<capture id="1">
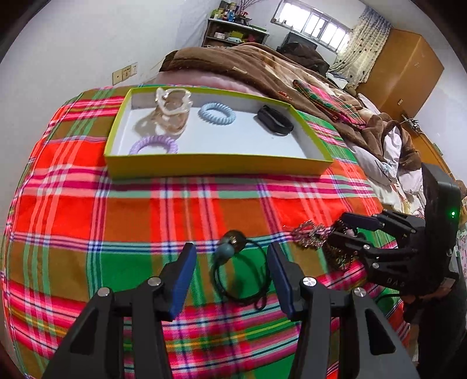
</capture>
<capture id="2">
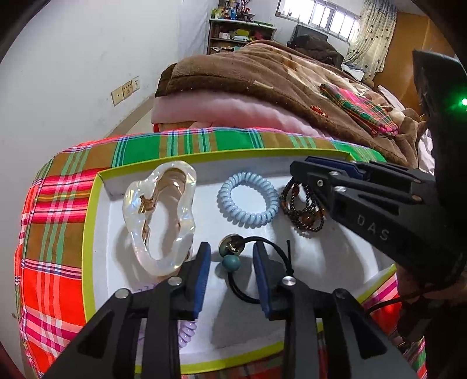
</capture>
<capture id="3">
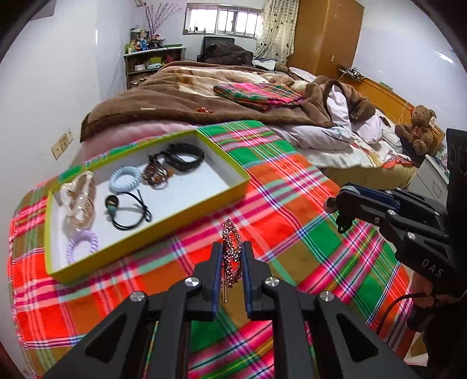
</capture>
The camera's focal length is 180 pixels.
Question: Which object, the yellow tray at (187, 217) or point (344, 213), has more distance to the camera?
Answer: The yellow tray at (187, 217).

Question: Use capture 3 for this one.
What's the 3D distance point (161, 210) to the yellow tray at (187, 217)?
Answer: Roughly 4.5 centimetres.

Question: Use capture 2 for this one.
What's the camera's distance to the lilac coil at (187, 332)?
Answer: Roughly 9.5 centimetres.

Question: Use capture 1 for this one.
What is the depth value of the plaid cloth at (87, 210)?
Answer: Roughly 12.3 centimetres.

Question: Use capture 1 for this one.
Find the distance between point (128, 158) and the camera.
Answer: Roughly 13.2 centimetres.

